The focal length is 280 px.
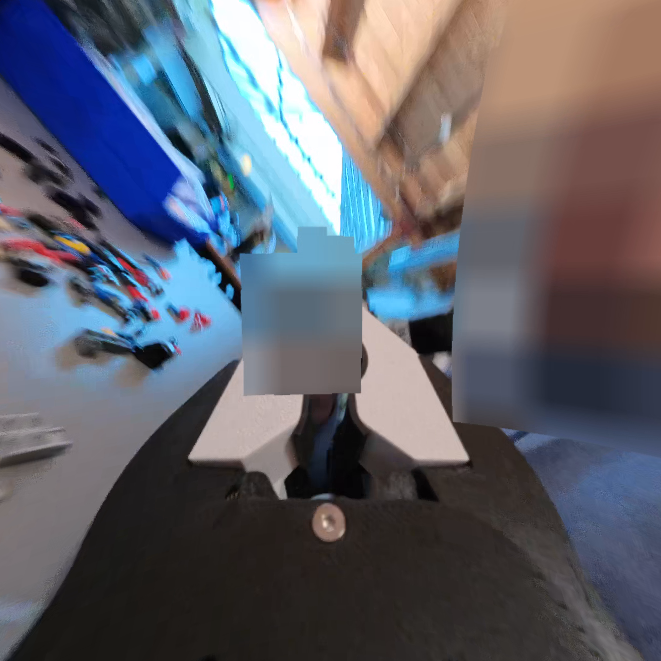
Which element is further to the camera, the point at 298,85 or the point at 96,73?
the point at 298,85

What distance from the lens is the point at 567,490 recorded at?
18.5 cm

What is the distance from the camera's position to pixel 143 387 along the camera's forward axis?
180 millimetres

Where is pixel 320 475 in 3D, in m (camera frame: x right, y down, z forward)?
(-0.011, 0.144, 0.277)

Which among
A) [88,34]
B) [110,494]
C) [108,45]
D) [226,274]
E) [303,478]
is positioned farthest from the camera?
[226,274]

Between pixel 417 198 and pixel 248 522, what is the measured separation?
16.189 ft

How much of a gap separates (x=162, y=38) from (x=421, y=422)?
7.712 meters

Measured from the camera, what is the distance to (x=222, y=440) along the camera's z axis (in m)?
0.067

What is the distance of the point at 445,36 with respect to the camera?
8.193 feet

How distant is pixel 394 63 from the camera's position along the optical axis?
10.394 feet

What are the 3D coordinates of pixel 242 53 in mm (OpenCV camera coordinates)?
(-1591, -4981, 4985)

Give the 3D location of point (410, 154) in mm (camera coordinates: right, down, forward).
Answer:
(1132, -2496, 3922)

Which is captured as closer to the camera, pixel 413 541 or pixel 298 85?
pixel 413 541

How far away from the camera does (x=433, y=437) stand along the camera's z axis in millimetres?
68

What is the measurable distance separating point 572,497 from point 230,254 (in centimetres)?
193.9

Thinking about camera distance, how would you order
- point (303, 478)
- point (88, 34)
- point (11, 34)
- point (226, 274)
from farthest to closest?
point (226, 274), point (88, 34), point (11, 34), point (303, 478)

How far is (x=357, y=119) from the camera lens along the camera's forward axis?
3998 millimetres

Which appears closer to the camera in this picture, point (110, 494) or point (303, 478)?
point (110, 494)

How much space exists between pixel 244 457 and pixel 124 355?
0.557ft

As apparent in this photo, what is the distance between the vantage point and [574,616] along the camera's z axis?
0.041 m

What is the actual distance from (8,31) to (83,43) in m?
0.083

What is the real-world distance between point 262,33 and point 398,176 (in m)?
3.213

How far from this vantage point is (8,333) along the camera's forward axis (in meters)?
0.125
